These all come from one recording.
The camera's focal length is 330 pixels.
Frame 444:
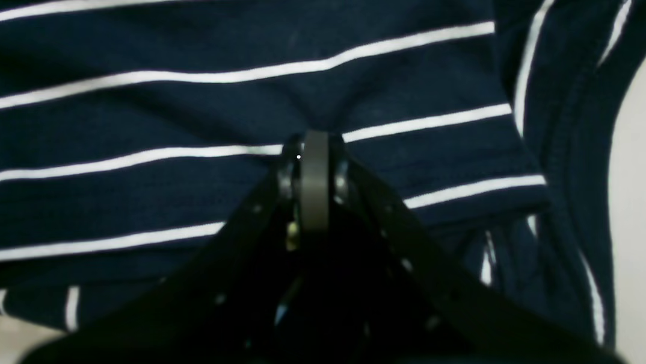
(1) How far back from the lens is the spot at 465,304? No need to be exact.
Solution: approx. 5 centimetres
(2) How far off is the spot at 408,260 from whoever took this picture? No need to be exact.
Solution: approx. 6 centimetres
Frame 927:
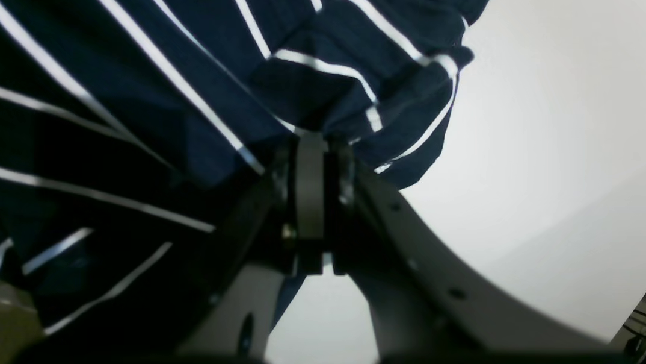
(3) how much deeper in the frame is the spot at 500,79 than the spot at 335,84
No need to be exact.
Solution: approx. 4 centimetres
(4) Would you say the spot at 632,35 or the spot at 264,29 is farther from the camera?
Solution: the spot at 632,35
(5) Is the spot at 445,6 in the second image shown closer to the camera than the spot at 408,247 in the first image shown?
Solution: no
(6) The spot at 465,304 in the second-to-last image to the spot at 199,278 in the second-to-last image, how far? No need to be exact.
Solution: approx. 5 centimetres
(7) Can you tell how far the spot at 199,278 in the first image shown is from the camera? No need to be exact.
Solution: approx. 6 centimetres
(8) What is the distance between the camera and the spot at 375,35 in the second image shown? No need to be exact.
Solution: approx. 14 centimetres
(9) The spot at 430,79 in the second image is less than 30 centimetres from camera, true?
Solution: yes
